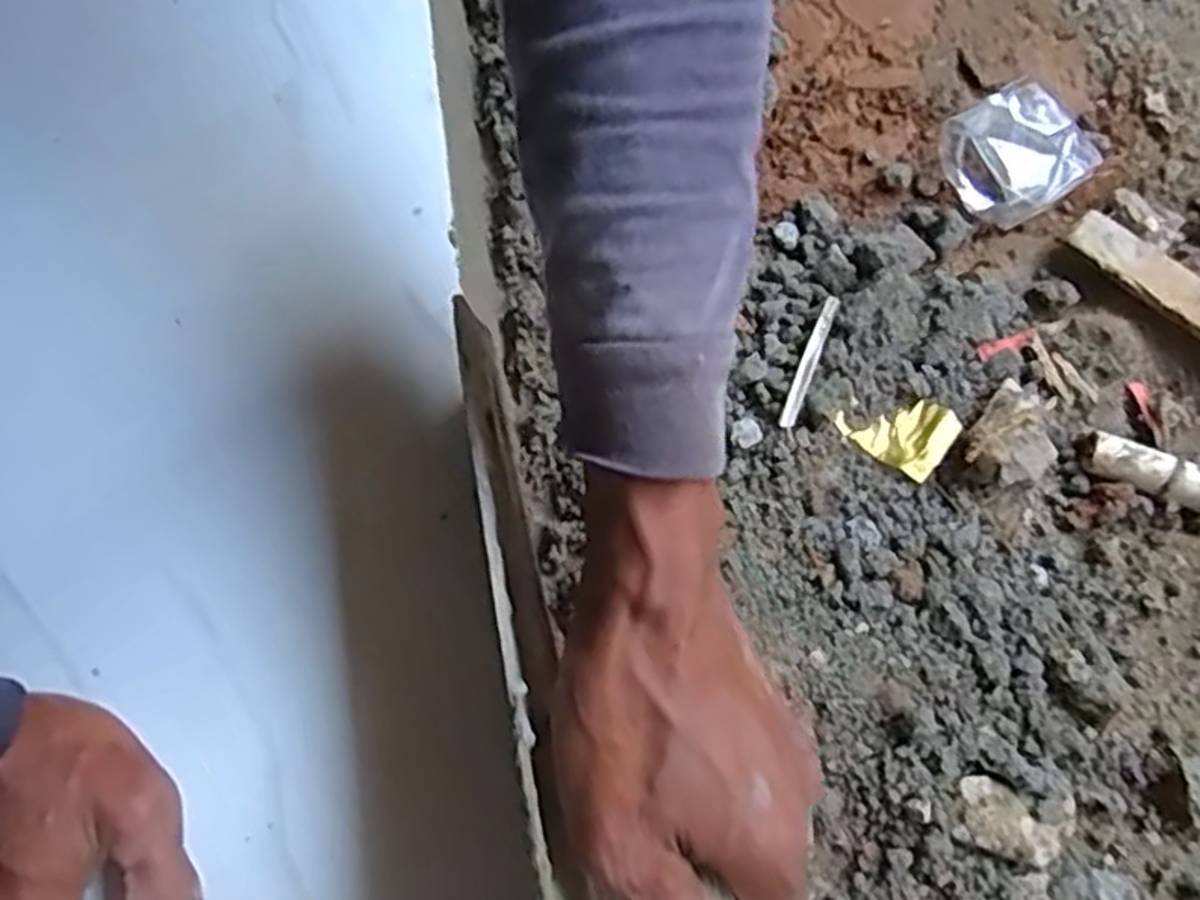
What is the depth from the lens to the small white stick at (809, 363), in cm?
46.2
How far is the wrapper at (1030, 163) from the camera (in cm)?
48.5
